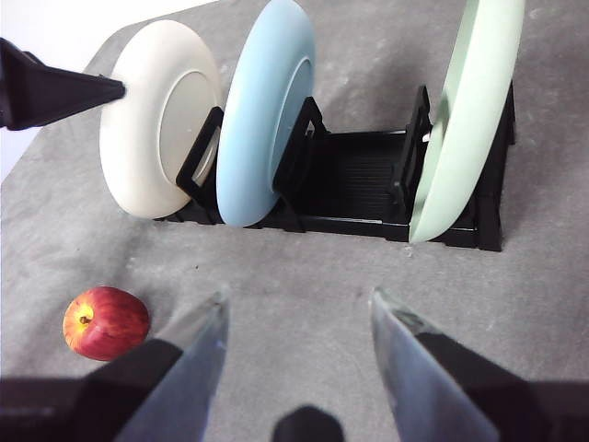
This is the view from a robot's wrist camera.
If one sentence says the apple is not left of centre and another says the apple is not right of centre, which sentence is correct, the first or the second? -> The second
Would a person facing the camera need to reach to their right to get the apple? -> Yes
